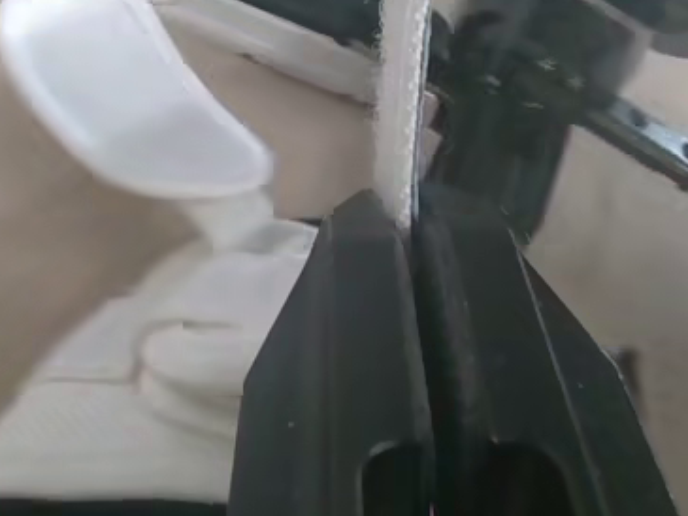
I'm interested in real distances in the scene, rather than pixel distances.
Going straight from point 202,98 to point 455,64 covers 8.1 centimetres.
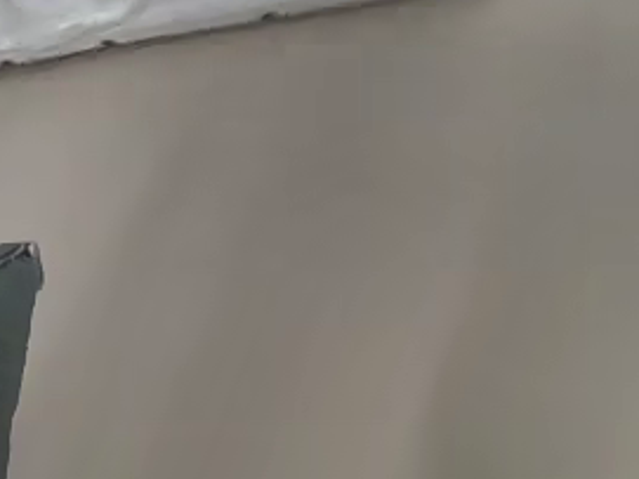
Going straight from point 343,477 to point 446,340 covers 3.5 centimetres.
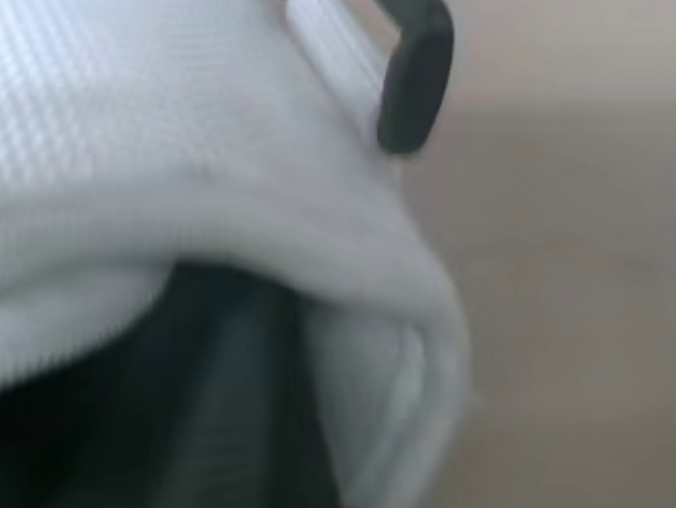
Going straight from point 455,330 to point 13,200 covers 4.7 centimetres.
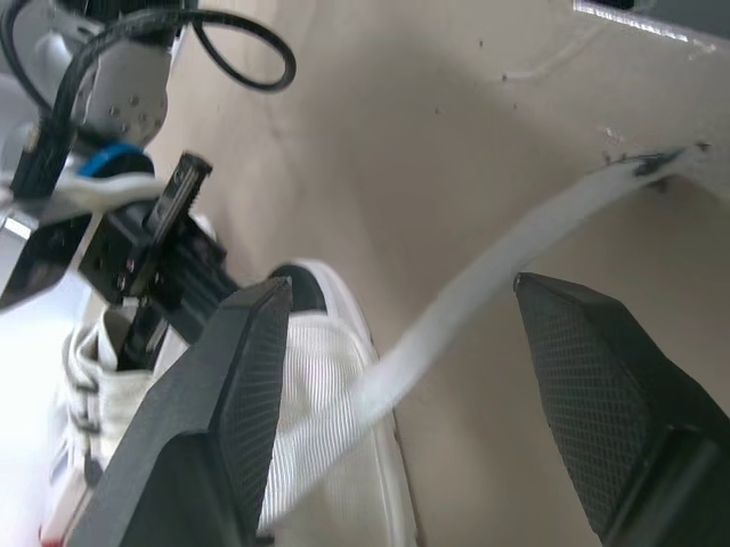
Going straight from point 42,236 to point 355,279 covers 12.6 centimetres.
